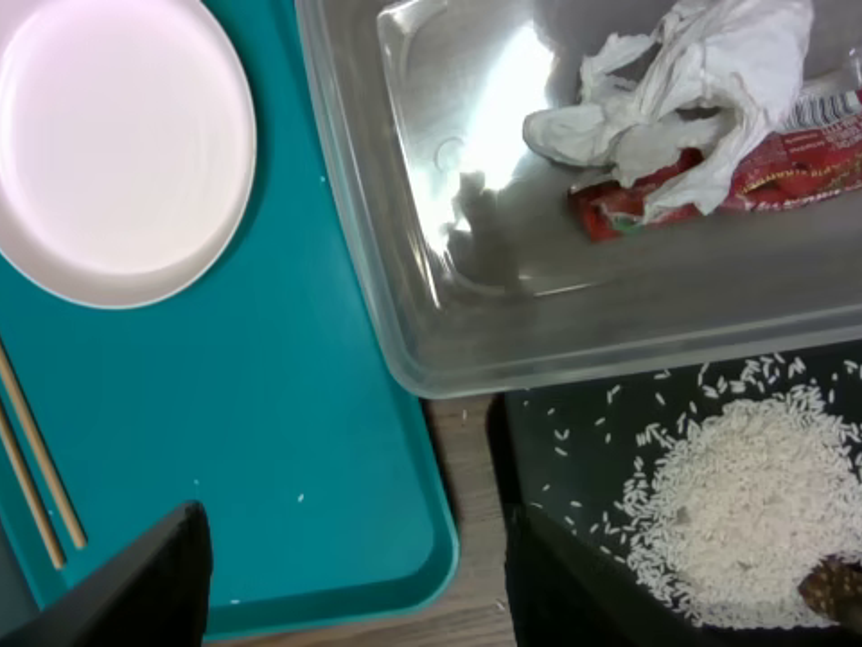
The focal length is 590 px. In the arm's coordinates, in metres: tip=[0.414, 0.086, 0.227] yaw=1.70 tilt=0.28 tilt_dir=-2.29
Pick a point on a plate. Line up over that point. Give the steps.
Plate: at (103, 126)
Going straight down, the gripper lands at: (436, 295)
Error right in the picture ≈ -0.191 m
Error up in the picture ≈ 0.088 m
Picture right, in the arm's axes = (cos(yaw), sin(yaw)) = (cos(1.70), sin(1.70)) = (-0.129, 0.992)
Picture up, in the arm's axes = (-sin(yaw), cos(yaw)) = (-0.992, -0.129)
Move = error right × picture right + error up × picture up = -0.191 × (-0.129, 0.992) + 0.088 × (-0.992, -0.129) = (-0.063, -0.201) m
New position = tip + move = (0.414, 0.086) + (-0.063, -0.201) = (0.351, -0.115) m
Length of the move = √((-0.063)² + (-0.201)²) = 0.211 m
Lined up before the move (within 0.02 m)? 0.211 ≥ 0.02, so no
